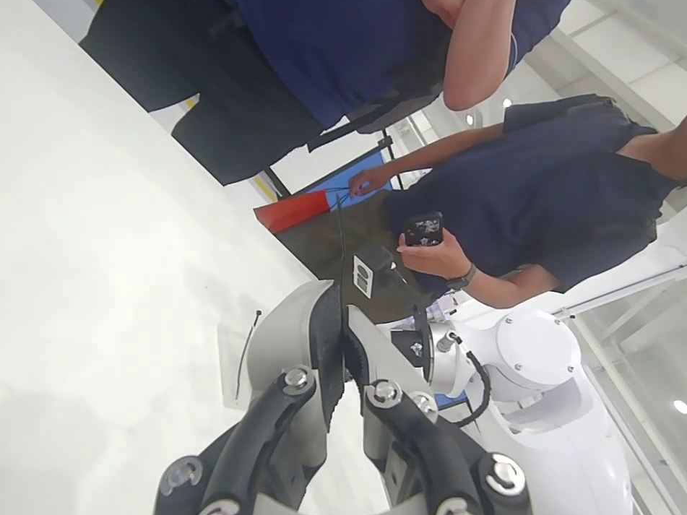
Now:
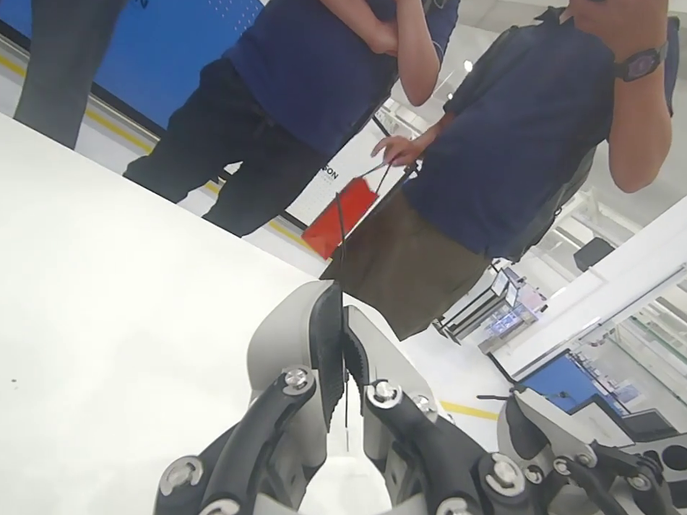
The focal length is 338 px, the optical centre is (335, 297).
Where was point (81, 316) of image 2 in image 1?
[38, 229]
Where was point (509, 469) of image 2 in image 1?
on the gripper
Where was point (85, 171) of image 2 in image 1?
[57, 53]
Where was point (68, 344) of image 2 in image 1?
[24, 259]
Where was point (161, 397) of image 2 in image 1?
[110, 331]
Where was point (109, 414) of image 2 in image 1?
[59, 340]
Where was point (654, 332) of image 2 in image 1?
hidden
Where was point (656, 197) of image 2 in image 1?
hidden
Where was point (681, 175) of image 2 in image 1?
hidden
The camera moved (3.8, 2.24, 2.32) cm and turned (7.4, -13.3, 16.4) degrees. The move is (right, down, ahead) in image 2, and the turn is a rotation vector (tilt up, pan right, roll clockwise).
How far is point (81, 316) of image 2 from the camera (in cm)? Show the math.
Match in image 1: (38, 229)
Lens distortion: too large to triangulate
Depth by eye: about 23.7 cm
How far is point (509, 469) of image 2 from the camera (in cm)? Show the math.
Match in image 1: it moves with the camera, so can't triangulate
Depth by eye: about 7.0 cm
